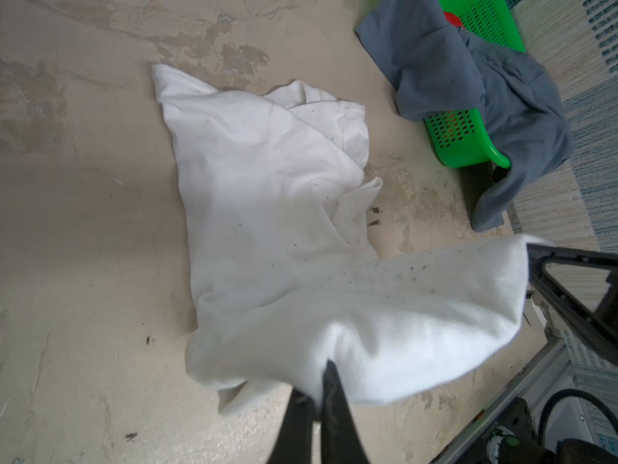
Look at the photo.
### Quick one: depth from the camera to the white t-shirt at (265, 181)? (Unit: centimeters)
Its depth is about 29cm.

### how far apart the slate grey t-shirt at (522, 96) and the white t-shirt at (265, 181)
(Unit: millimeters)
I'd say 456mm.

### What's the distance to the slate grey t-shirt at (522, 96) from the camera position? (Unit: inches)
Approximately 16in.

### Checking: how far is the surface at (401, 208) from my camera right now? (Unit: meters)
That's 0.39m.

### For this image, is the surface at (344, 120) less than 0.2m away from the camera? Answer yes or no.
no

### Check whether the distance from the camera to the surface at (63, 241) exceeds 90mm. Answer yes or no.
yes

